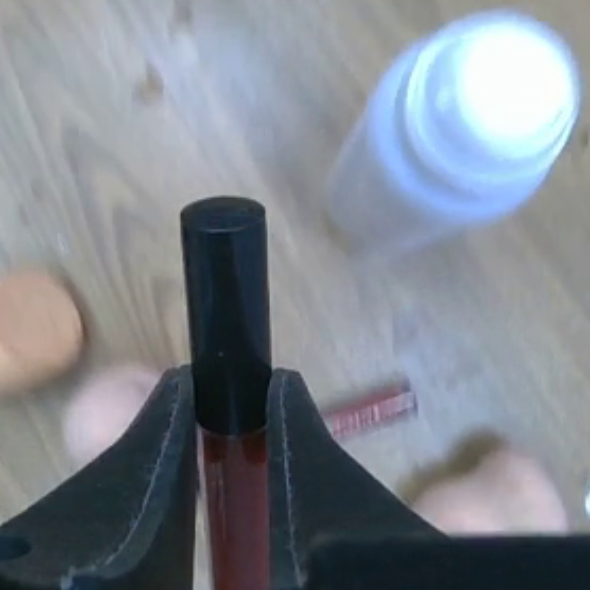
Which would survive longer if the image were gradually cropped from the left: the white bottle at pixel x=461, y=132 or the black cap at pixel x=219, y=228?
The white bottle
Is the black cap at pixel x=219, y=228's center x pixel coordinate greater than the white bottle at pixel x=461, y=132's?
No
